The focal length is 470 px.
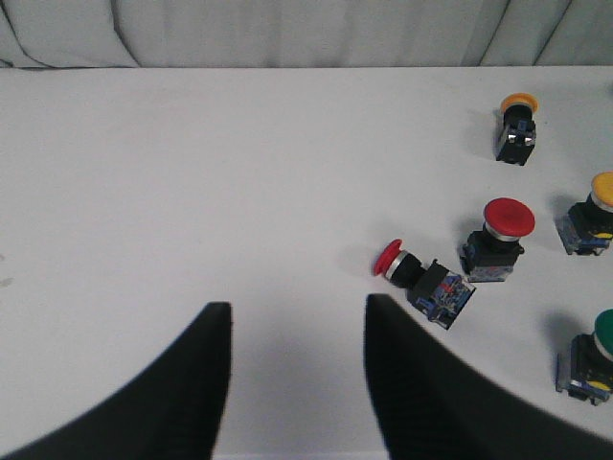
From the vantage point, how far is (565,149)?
0.536 m

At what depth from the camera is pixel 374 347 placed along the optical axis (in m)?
0.106

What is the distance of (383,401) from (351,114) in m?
0.496

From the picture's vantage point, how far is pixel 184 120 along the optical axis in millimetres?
551

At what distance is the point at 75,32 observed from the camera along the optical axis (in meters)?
0.550

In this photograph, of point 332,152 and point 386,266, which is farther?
point 332,152

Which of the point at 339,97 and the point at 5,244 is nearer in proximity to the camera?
the point at 5,244

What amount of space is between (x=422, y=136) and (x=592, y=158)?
0.186 m

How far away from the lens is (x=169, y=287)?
1.326 feet

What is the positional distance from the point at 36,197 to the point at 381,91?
0.410 metres

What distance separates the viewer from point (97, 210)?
1.504 ft

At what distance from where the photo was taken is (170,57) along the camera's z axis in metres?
0.601

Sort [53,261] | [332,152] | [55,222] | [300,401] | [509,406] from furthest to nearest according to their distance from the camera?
[332,152] > [55,222] > [53,261] > [300,401] > [509,406]

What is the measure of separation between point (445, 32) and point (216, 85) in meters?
0.296

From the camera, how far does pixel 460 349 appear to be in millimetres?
373

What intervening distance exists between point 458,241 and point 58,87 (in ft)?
1.635

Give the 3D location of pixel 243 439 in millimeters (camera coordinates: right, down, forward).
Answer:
(-44, 159, 326)

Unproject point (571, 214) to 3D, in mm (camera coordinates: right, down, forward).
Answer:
(243, 5, 437)

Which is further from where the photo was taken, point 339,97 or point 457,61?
point 457,61

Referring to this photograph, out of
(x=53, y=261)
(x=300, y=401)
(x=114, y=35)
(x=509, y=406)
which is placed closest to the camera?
(x=509, y=406)

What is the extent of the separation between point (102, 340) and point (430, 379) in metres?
0.354

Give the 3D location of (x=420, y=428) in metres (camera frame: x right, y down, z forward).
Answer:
(0.019, 0.036, 0.078)

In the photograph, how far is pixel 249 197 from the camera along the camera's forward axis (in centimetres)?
47.4
